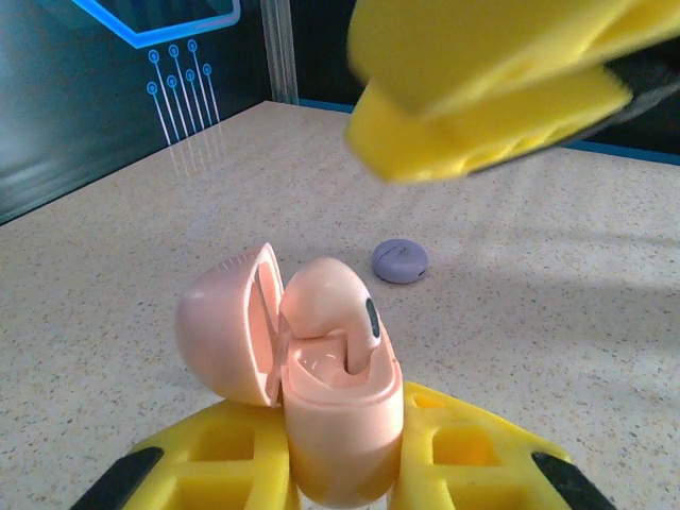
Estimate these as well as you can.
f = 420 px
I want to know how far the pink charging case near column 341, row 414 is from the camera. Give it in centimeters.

5.9

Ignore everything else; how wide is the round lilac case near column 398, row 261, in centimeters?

4.9

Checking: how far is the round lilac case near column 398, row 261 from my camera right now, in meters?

0.360

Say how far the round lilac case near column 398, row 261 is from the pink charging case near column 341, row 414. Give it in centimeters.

30.5

